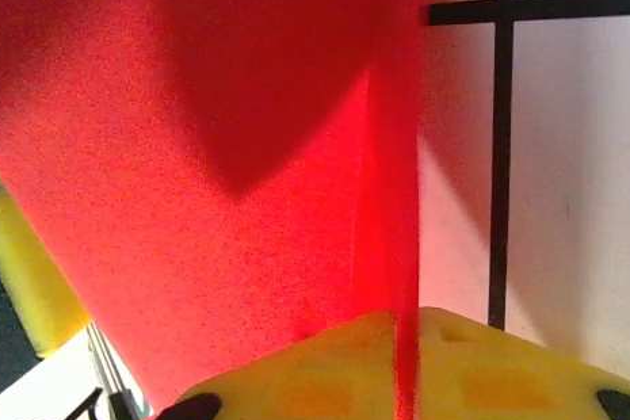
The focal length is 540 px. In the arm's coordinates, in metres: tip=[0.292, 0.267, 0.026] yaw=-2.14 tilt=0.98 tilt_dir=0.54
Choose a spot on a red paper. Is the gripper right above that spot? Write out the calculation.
Red paper: pixel (189, 79)
Going straight down, the gripper lands at: (464, 315)
Error right in the picture: about -0.040 m
Error up in the picture: about 0.047 m
Picture right, in the arm's axes = (cos(yaw), sin(yaw)) = (cos(-2.14), sin(-2.14)) = (-0.539, -0.842)
Picture up, in the arm's axes = (-sin(yaw), cos(yaw)) = (0.842, -0.539)
Move = error right * picture right + error up * picture up = -0.040 * (-0.539, -0.842) + 0.047 * (0.842, -0.539) = (0.061, 0.008) m
New position = tip + move = (0.292, 0.267) + (0.061, 0.008) = (0.353, 0.275) m
Distance to move = sqrt(0.061^2 + 0.008^2) = 0.062 m
Lined up (within 0.02 m)? 0.062 >= 0.02, so no
